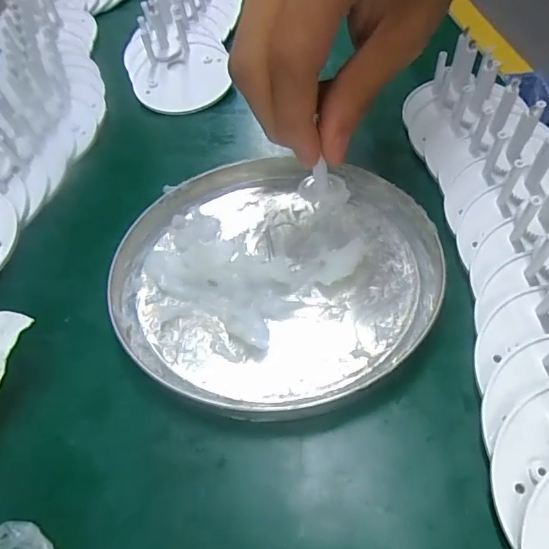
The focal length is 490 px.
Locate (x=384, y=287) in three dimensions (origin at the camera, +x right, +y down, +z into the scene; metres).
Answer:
(0.043, 0.005, 0.190)

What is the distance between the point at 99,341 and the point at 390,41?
155 millimetres

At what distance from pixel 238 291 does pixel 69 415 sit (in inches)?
2.88

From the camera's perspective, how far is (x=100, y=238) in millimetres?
225

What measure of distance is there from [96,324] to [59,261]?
44mm

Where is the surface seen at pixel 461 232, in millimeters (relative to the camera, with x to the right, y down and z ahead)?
(76, -17, 197)

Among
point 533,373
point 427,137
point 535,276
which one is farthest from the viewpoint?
point 427,137

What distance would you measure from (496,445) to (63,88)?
284mm

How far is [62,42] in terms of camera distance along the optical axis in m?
0.331

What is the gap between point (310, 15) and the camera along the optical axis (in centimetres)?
15.9

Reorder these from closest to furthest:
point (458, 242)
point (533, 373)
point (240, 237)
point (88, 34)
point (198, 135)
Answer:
1. point (533, 373)
2. point (458, 242)
3. point (240, 237)
4. point (198, 135)
5. point (88, 34)

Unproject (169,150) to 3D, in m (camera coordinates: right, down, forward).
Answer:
(-0.058, -0.068, 0.268)

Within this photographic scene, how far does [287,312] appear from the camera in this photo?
18.6cm

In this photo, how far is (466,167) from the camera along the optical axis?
0.219 metres

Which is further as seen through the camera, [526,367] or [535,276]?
[535,276]

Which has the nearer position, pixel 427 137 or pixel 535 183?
pixel 535 183

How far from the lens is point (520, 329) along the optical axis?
162 millimetres

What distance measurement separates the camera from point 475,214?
20.1 centimetres

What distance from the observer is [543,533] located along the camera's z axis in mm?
124

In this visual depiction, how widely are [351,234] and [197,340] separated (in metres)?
0.081

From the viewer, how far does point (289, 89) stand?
0.172 m

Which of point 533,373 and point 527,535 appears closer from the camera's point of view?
point 527,535

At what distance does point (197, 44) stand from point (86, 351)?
0.735 ft
